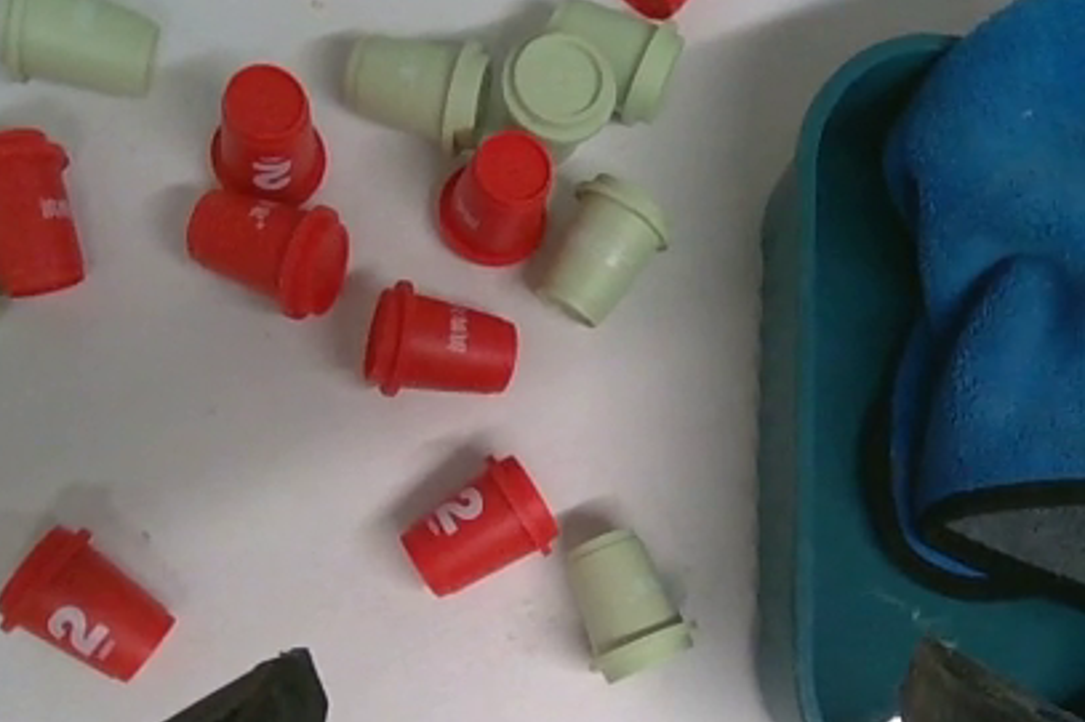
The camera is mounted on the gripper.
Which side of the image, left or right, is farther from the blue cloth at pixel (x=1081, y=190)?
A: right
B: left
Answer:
B
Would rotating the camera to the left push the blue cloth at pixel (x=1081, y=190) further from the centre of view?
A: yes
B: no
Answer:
A
